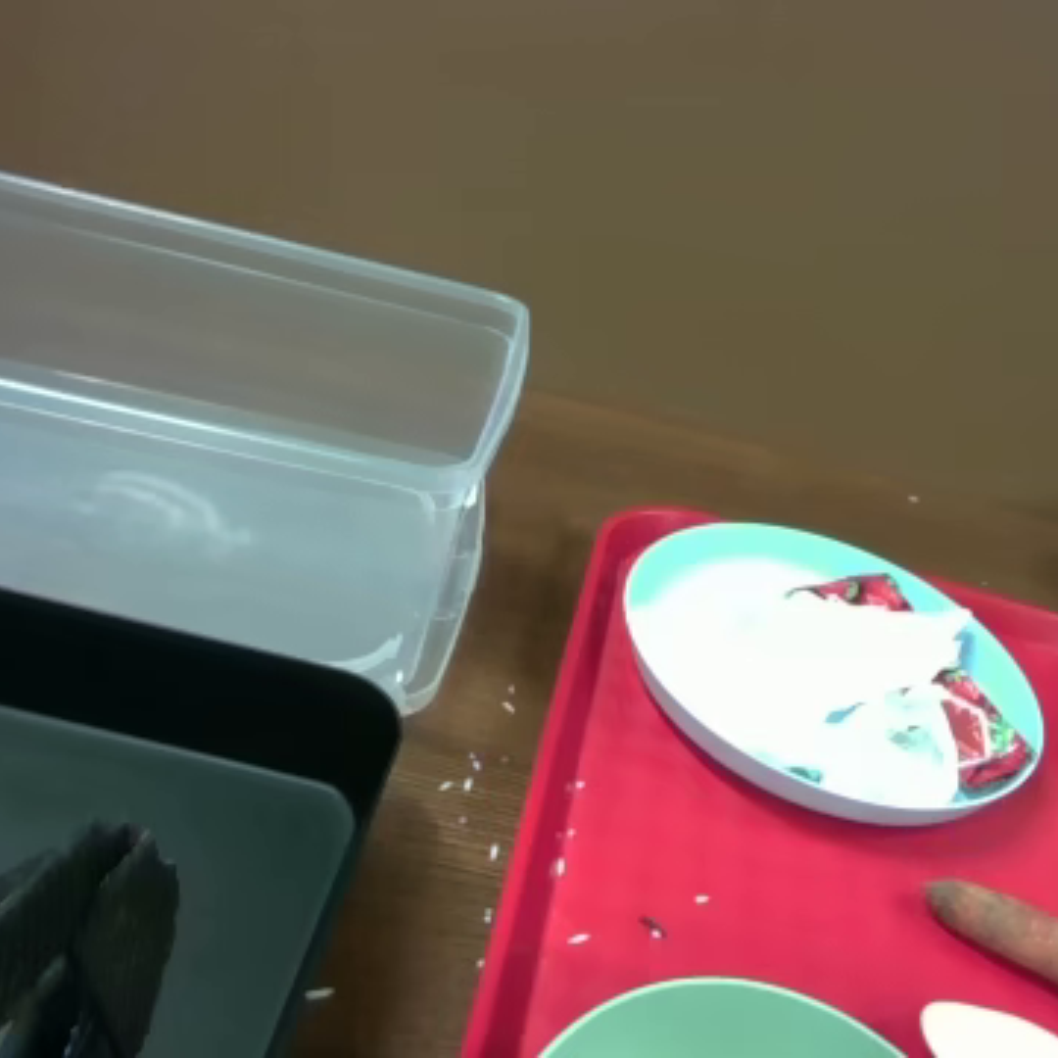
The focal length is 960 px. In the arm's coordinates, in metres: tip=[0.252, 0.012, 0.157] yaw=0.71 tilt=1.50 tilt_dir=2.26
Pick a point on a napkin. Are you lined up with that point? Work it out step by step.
Napkin: at (844, 692)
Spot straight below the gripper: below the image
Offset right in the image ≈ 0.132 m
Offset up in the image ≈ 0.246 m
Image right, in the arm's axes = (cos(yaw), sin(yaw)) = (cos(0.71), sin(0.71)) = (0.758, 0.652)
Image up, in the arm's axes = (-sin(yaw), cos(yaw)) = (-0.652, 0.758)
Move = offset right × image right + offset up × image up = 0.132 × (0.758, 0.652) + 0.246 × (-0.652, 0.758) = (-0.060, 0.273) m
Target = tip + move = (0.252, 0.012) + (-0.060, 0.273) = (0.192, 0.285) m
Distance to move = √((-0.060)² + 0.273²) = 0.280 m
Lined up (within 0.02 m)? 0.280 ≥ 0.02, so no
